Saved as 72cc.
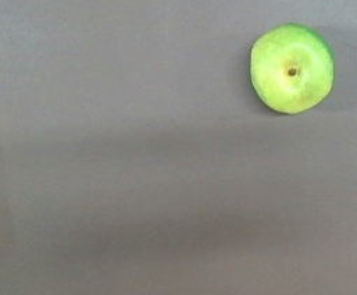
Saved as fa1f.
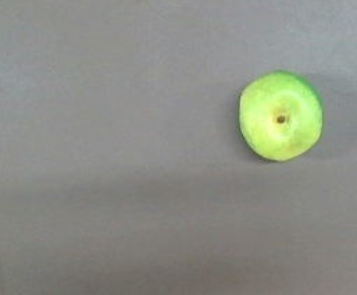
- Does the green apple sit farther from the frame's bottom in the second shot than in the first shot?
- no
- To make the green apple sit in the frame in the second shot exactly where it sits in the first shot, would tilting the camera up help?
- no
